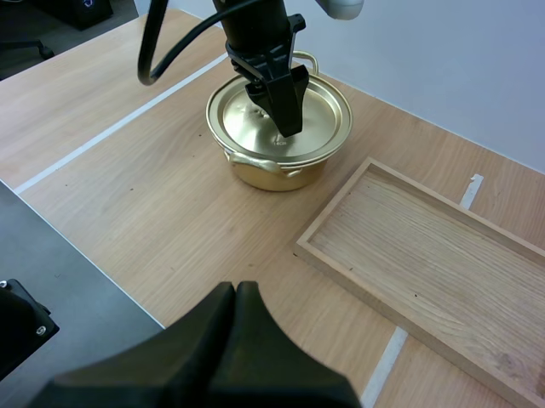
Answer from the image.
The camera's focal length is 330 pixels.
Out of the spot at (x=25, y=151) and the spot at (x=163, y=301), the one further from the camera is the spot at (x=25, y=151).
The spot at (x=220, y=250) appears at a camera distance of 363 mm.
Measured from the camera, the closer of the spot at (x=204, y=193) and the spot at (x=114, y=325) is the spot at (x=204, y=193).
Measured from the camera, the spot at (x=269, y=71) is 275 mm away.
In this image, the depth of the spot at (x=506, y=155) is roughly 461 mm.
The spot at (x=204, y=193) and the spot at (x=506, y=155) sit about 420 mm from each other.
